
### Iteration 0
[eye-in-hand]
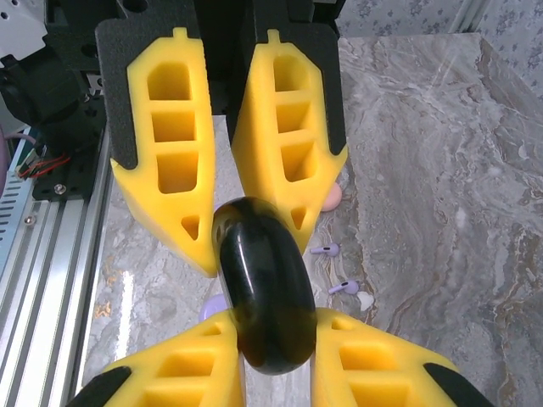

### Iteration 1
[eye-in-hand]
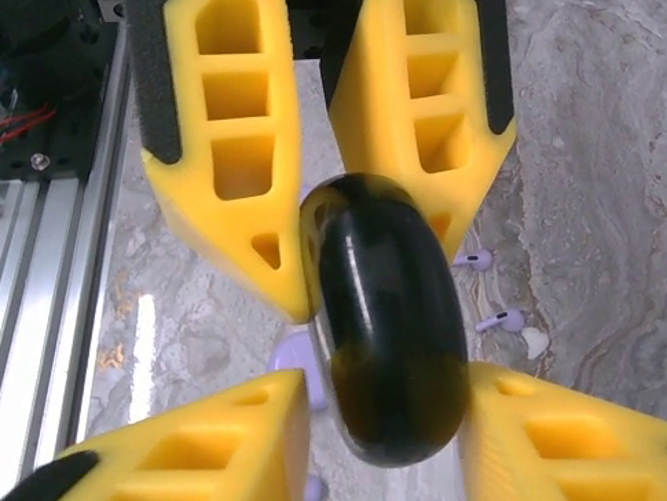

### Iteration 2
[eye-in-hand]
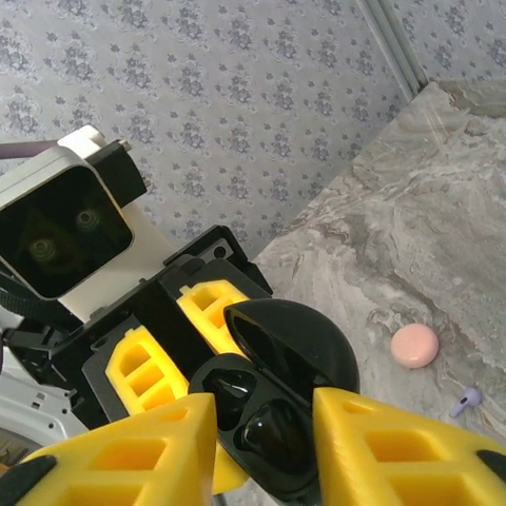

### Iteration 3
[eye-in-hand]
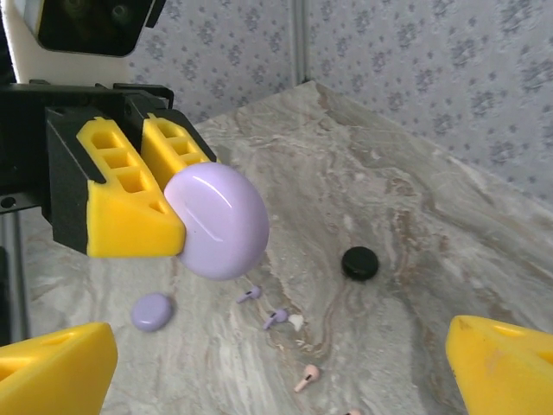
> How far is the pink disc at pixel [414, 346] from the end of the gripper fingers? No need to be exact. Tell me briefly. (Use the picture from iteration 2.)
15 inches in a straight line.
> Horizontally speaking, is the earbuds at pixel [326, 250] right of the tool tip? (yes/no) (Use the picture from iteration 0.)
yes
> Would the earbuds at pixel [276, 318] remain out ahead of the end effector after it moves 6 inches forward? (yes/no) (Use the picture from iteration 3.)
yes
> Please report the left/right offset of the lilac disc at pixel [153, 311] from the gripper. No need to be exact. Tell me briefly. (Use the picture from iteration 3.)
Close to 6 inches left.
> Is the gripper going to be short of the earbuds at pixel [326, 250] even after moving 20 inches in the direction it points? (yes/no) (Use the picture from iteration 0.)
no
